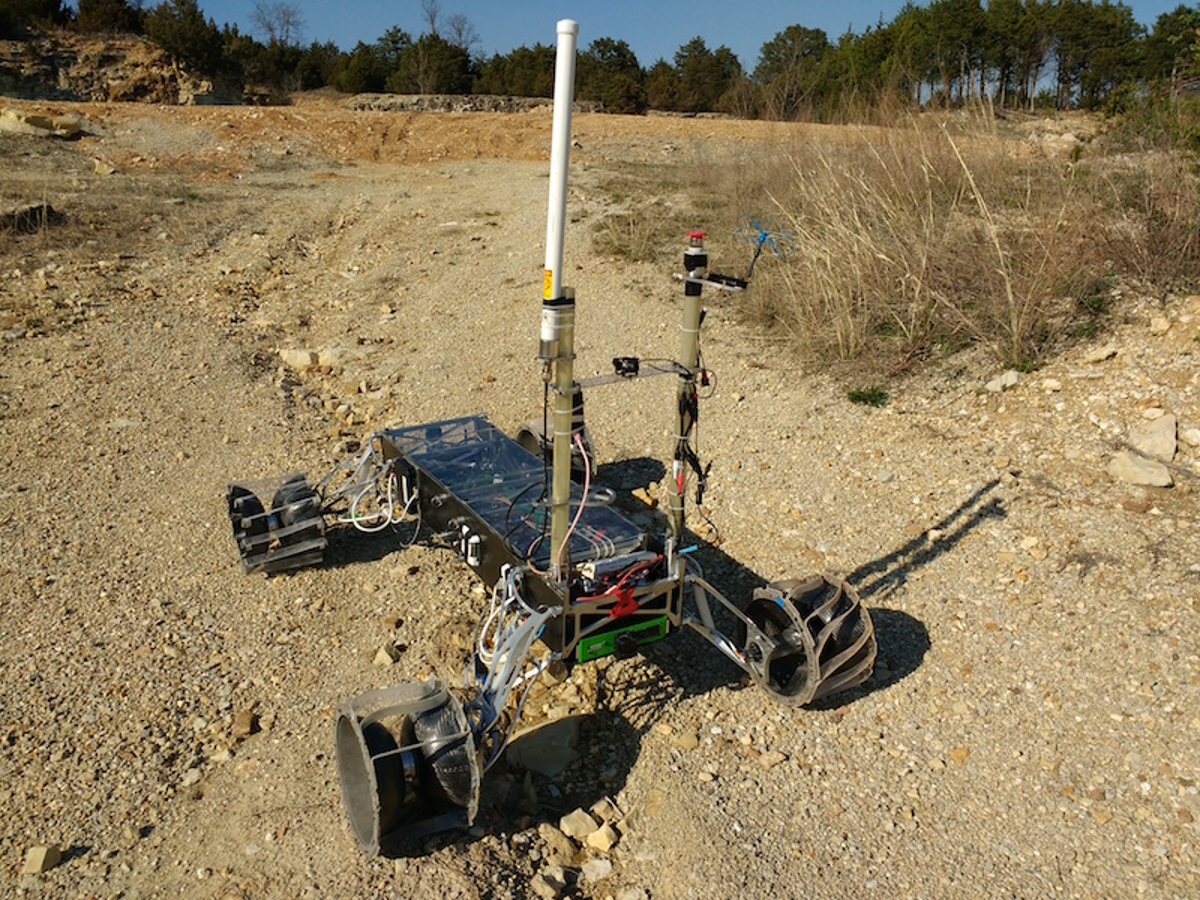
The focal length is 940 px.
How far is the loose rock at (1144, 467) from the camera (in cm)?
482.0
